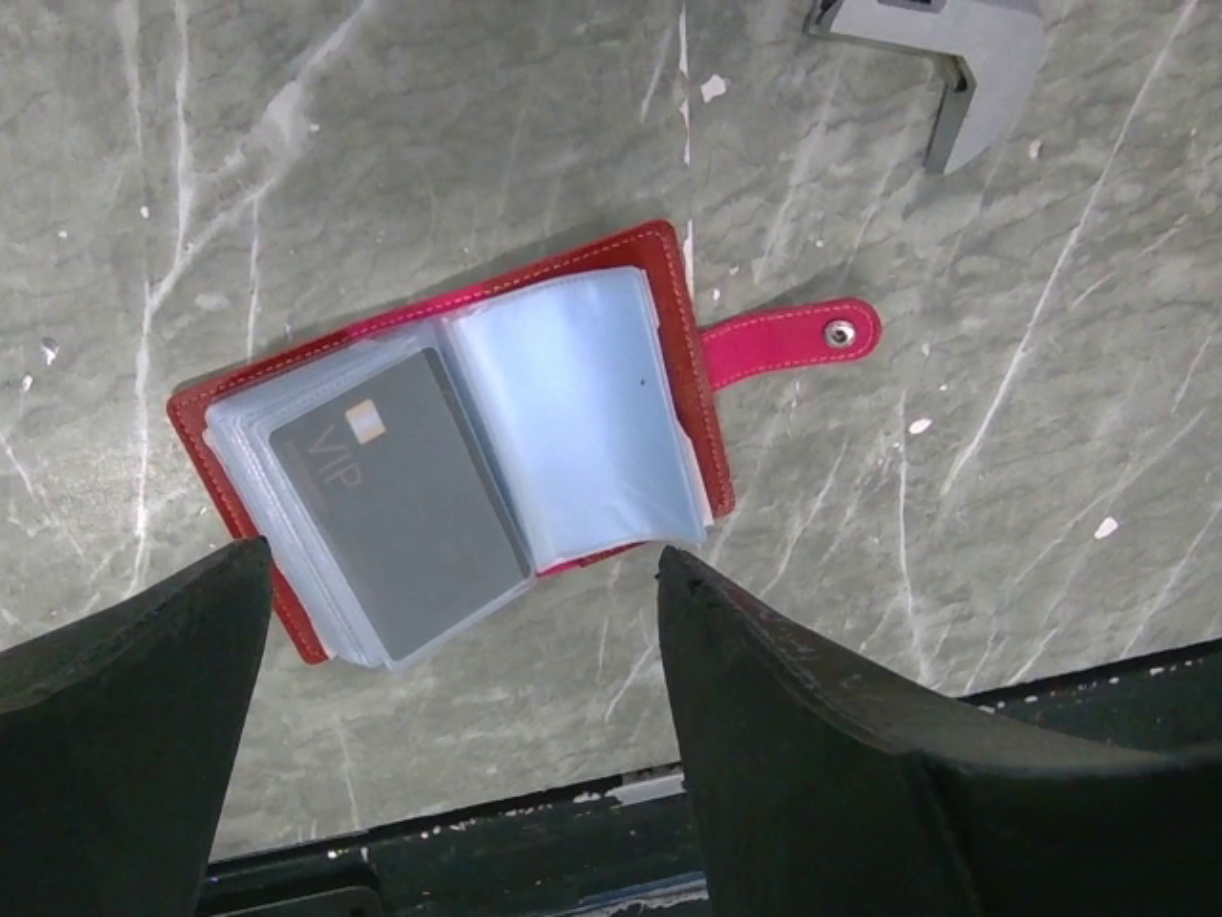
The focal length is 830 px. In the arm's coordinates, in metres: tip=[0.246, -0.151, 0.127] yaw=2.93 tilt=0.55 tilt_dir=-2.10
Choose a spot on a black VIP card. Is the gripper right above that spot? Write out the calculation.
Black VIP card: pixel (377, 453)
Spot straight below the gripper: (414, 407)
Gap right in the image ≈ -0.012 m
Gap up in the image ≈ -0.013 m
Image right, in the arm's axes = (cos(yaw), sin(yaw)) = (cos(2.93), sin(2.93)) = (-0.978, 0.210)
Image up, in the arm's axes = (-sin(yaw), cos(yaw)) = (-0.210, -0.978)
Move = gap right × image right + gap up × image up = -0.012 × (-0.978, 0.210) + (-0.013) × (-0.210, -0.978) = (0.014, 0.010) m
Goal = tip + move = (0.246, -0.151) + (0.014, 0.010) = (0.260, -0.141) m
Distance to move = √(0.014² + 0.010²) = 0.017 m
Lined up (within 0.02 m)? 0.017 < 0.02, so yes
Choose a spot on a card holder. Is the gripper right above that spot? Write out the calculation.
Card holder: pixel (827, 333)
Spot straight below the gripper: (414, 407)
Gap right in the image ≈ 0.130 m
Gap up in the image ≈ 0.017 m
Image right, in the arm's axes = (cos(yaw), sin(yaw)) = (cos(2.93), sin(2.93)) = (-0.978, 0.210)
Image up, in the arm's axes = (-sin(yaw), cos(yaw)) = (-0.210, -0.978)
Move = gap right × image right + gap up × image up = 0.130 × (-0.978, 0.210) + 0.017 × (-0.210, -0.978) = (-0.131, 0.011) m
Goal = tip + move = (0.246, -0.151) + (-0.131, 0.011) = (0.115, -0.140) m
Distance to move = √((-0.131)² + 0.011²) = 0.131 m
Lined up (within 0.02 m)? 0.131 ≥ 0.02, so no
